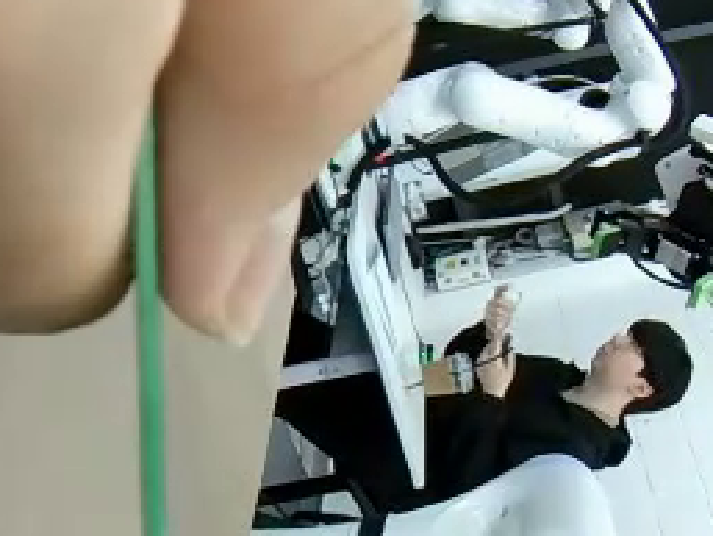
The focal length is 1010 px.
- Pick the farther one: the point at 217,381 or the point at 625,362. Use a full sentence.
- Of the pair the point at 217,381 and the point at 625,362, the one farther out is the point at 625,362.
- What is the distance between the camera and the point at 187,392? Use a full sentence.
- The picture puts the point at 187,392 at a depth of 0.61 metres.
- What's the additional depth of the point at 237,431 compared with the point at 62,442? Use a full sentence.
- Along the optical axis, the point at 237,431 is offset behind the point at 62,442 by 0.25 metres.
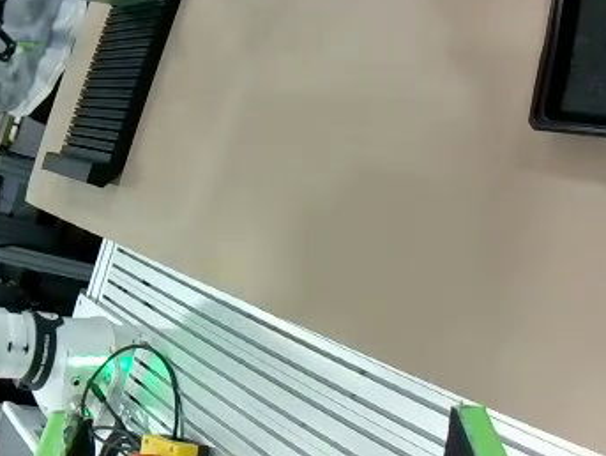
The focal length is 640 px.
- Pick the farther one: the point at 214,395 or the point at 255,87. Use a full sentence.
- Of the pair the point at 214,395 and the point at 255,87, the one farther out is the point at 214,395.
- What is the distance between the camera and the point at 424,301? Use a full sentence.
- The picture puts the point at 424,301 at a depth of 0.50 metres.
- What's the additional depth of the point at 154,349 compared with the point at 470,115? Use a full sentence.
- Along the optical axis, the point at 154,349 is offset behind the point at 470,115 by 0.46 metres.
